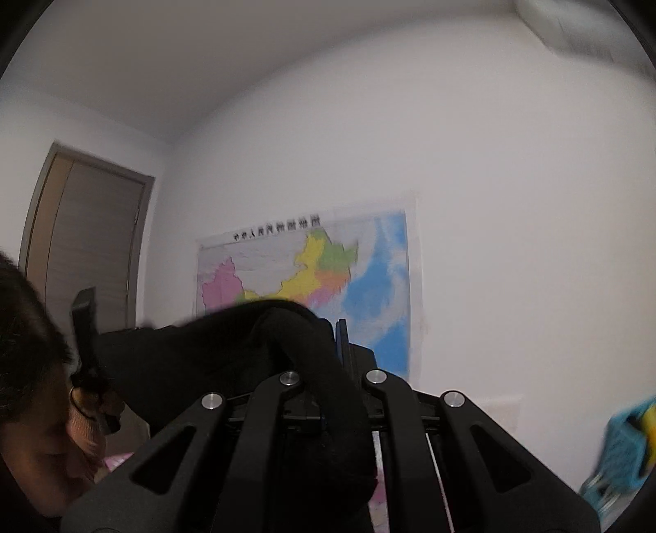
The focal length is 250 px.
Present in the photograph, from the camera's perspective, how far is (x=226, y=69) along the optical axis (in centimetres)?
102.1

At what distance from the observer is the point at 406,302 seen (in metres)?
0.57

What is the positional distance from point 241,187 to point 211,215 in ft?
0.71

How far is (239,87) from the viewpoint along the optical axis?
116.5 centimetres

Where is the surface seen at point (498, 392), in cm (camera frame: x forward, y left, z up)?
(41.9, -38.4, -28.8)

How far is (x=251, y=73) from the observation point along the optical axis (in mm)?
1063

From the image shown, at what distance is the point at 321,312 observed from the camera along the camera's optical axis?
26.89 inches

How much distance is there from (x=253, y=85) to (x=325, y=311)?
127.1cm

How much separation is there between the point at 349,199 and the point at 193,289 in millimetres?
830

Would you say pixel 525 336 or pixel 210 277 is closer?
pixel 525 336

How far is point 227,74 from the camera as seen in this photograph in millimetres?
1059

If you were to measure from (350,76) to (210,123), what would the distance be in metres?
0.99

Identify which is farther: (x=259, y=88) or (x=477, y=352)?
(x=259, y=88)

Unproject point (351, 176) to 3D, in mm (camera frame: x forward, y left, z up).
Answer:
(692, -65, 251)

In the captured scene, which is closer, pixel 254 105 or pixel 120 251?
pixel 254 105

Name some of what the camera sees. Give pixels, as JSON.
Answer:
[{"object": "door", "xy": [90, 242]}, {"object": "basket", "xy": [627, 451]}]

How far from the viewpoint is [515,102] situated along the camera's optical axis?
44.7 centimetres

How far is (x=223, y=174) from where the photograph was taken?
1.05m
